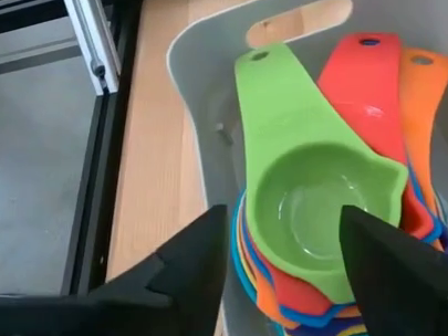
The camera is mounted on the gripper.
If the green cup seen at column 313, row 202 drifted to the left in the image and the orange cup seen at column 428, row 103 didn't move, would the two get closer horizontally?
no
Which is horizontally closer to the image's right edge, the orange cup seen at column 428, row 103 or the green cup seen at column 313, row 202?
the orange cup
